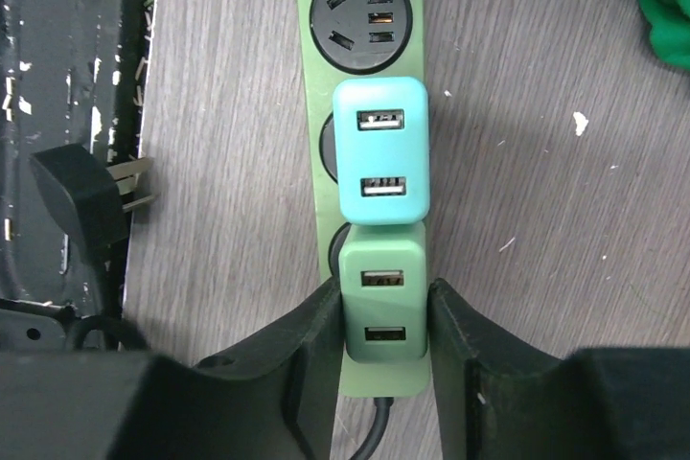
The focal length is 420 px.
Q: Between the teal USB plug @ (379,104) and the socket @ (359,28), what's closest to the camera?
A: the teal USB plug
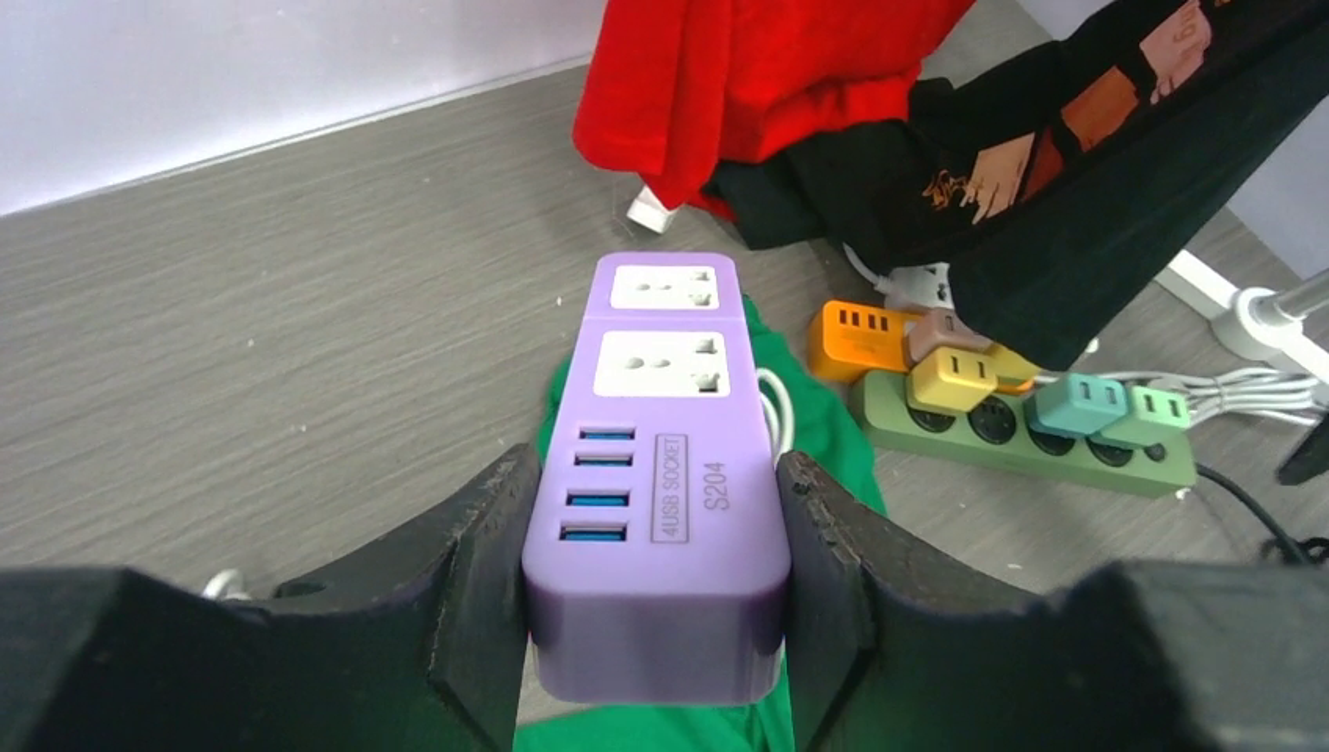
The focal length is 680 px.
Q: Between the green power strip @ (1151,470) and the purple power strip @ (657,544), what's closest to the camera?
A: the purple power strip
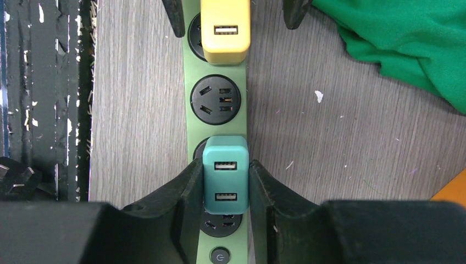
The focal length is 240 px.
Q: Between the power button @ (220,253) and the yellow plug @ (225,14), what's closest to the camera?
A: the yellow plug
